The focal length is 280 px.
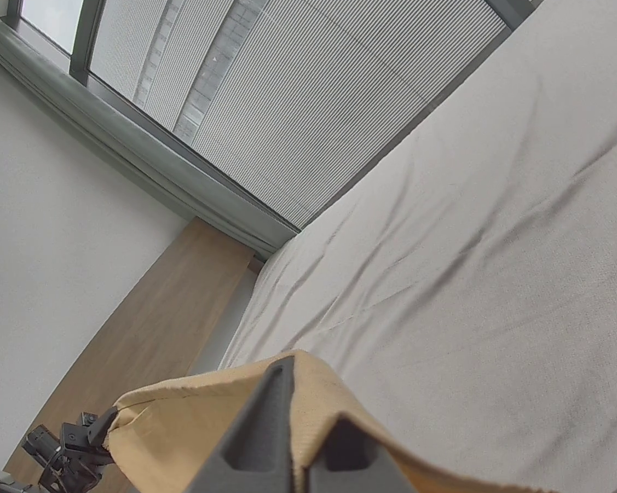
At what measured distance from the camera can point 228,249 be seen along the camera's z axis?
1.477 meters

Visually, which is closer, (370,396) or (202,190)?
(370,396)

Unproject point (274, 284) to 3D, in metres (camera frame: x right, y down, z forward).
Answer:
(-0.141, 0.158, 1.162)

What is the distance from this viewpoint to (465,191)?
1.608 ft

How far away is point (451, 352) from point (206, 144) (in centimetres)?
139.8

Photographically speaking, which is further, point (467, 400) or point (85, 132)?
point (85, 132)

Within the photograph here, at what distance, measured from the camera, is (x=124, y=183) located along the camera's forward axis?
1.343 m

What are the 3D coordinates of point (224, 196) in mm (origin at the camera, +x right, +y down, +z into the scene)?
(-414, -243, 1335)

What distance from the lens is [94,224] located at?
1.137 m

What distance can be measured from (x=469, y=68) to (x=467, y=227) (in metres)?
0.831

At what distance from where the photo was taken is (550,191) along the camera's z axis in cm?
31.5

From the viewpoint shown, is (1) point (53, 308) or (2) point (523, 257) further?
(1) point (53, 308)

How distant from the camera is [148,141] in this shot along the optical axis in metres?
1.197

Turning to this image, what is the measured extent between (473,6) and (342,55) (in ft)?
1.737

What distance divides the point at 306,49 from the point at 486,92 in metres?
0.703

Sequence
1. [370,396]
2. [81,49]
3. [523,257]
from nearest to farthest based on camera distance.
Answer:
[523,257], [370,396], [81,49]

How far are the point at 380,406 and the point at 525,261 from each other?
27.3cm

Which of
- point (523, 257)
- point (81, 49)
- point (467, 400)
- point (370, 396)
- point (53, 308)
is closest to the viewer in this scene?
point (467, 400)

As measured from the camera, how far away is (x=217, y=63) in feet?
3.466

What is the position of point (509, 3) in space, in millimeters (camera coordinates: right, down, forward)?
(659, -746, 588)

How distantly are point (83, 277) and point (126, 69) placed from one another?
1.070m

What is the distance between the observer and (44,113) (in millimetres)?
1165

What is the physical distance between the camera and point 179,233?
1427 millimetres
